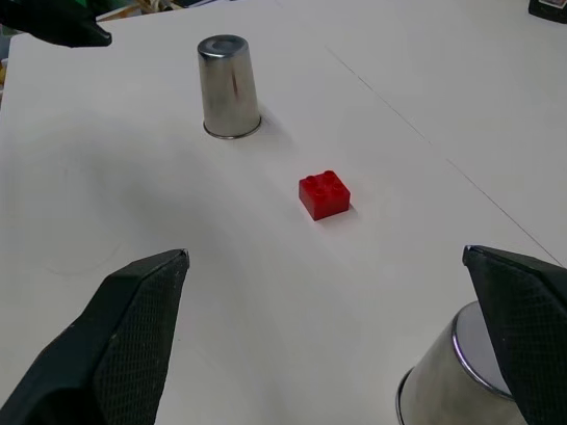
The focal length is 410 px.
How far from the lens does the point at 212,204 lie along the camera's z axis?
0.329 meters

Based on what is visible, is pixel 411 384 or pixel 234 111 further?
pixel 234 111

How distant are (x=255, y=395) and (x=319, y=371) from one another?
0.127ft

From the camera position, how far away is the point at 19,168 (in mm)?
364

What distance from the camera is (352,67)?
497 millimetres

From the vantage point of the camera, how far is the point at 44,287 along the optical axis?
277 mm

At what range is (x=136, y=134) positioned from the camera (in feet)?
1.308

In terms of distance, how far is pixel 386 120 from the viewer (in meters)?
0.416

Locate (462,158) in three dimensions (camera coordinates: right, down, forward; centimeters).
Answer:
(16.2, -4.9, 36.9)

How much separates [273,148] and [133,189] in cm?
12.9

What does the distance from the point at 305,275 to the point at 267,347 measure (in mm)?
58

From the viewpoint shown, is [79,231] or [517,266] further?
[79,231]

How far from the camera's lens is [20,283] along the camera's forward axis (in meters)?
0.279

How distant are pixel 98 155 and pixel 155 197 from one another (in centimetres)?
8.8

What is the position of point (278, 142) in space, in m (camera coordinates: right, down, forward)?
(-0.005, -0.065, 0.388)

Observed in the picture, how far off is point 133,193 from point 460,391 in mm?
278

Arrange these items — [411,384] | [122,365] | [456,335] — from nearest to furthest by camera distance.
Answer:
[122,365] < [456,335] < [411,384]

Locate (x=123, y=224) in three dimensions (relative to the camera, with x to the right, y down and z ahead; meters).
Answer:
(-0.123, 0.010, 0.315)

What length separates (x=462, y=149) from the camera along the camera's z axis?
1.245 feet

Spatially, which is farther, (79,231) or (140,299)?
(79,231)

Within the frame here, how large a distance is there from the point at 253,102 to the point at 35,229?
0.705 ft

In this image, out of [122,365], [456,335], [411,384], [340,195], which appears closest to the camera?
[122,365]

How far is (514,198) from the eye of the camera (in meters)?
0.332
